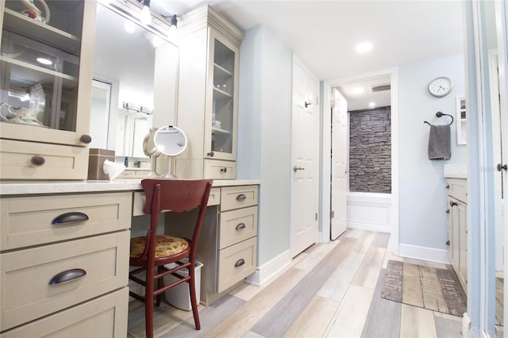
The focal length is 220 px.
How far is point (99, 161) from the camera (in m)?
1.271
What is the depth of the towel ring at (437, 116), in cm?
251.6
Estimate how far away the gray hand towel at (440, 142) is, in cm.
245.7
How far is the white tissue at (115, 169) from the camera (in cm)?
124.4
